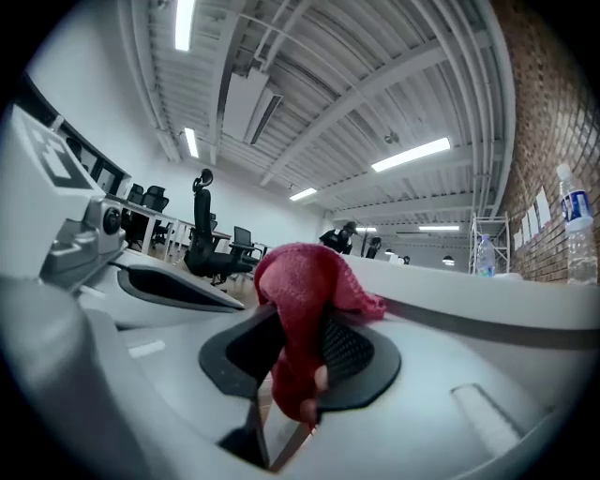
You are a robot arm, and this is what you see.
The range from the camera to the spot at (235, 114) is 1.97 m.
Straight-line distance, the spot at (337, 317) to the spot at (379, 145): 3.09 m.
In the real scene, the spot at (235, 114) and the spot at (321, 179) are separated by 2.70 m, point to point.
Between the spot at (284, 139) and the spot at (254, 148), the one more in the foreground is the spot at (284, 139).
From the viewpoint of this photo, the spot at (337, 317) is 0.08 m away.
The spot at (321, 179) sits 3.94 m from the camera.
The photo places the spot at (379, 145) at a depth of 2.19 m.
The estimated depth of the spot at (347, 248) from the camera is 2.20 m.
